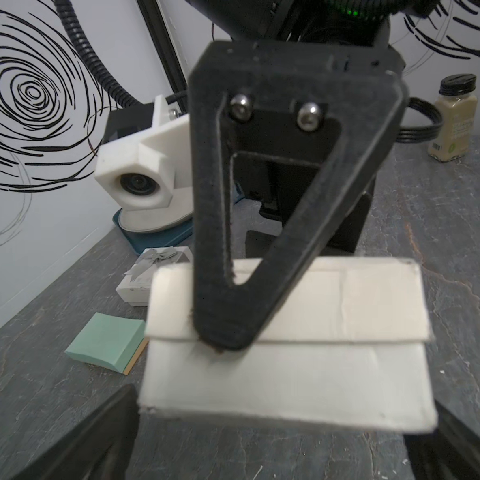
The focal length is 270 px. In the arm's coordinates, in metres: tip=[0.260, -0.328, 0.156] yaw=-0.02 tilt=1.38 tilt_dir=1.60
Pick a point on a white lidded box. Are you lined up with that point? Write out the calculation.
White lidded box: at (285, 380)
Going straight down, the gripper lands at: (272, 392)
Offset right in the image ~ 0.011 m
Offset up in the image ~ -0.012 m, after correcting for the viewing angle (in raw pixels, the point is above the landing spot)
Image right, in the arm's axes = (cos(yaw), sin(yaw)) = (cos(-0.02), sin(-0.02)) = (1.000, -0.020)
Image up, in the arm's axes = (-sin(yaw), cos(yaw)) = (0.020, 1.000)
Move = offset right * image right + offset up * image up = 0.011 * (1.000, -0.020) + (-0.012) * (0.020, 1.000) = (0.011, -0.012) m
Goal = tip + move = (0.260, -0.328) + (0.011, -0.012) = (0.271, -0.340) m
Length of the move = sqrt(0.011**2 + (-0.012)**2) = 0.016 m
Lined up (within 0.02 m)? 0.016 < 0.02, so yes
